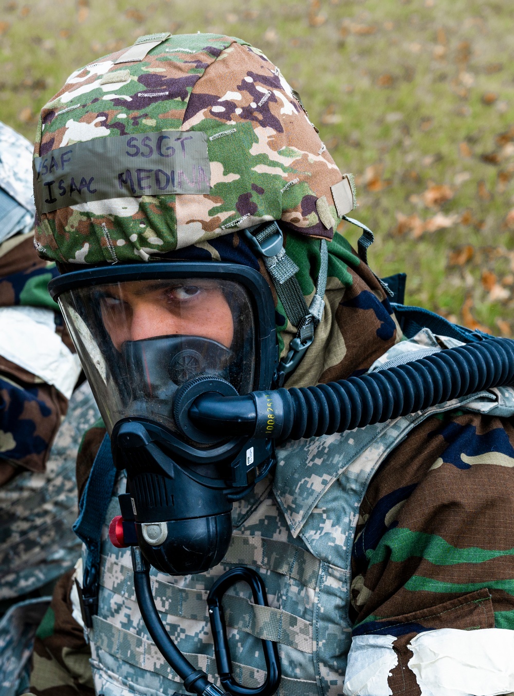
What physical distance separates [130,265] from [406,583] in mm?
925

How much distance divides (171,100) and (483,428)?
1.06 meters

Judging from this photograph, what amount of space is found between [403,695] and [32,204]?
2.40 metres

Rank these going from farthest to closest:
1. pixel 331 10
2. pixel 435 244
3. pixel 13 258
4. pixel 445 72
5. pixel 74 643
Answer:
pixel 331 10, pixel 445 72, pixel 435 244, pixel 13 258, pixel 74 643

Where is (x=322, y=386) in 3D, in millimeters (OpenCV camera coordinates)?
(150, 87, 1487)

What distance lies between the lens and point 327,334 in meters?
1.78

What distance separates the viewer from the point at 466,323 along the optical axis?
12.6ft

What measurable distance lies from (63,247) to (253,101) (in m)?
0.60

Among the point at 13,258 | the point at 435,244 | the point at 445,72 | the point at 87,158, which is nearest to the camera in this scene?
the point at 87,158

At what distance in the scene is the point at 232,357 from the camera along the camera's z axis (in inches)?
62.8

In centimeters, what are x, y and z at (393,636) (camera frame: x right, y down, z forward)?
(28, 59, 132)

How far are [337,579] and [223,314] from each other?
676 mm

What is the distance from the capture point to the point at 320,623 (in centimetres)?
150

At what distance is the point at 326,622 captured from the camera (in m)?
1.50

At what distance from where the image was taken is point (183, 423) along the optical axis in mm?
1515

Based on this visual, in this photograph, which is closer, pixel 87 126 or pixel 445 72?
pixel 87 126

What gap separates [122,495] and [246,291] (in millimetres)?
616

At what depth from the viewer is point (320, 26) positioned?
6.68 metres

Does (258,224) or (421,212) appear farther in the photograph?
(421,212)

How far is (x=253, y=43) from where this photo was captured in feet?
20.3

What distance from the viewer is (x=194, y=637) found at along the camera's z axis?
173 centimetres

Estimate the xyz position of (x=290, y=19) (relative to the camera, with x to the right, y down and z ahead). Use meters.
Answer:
(0.35, -3.42, 6.78)

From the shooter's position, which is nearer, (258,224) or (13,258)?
(258,224)
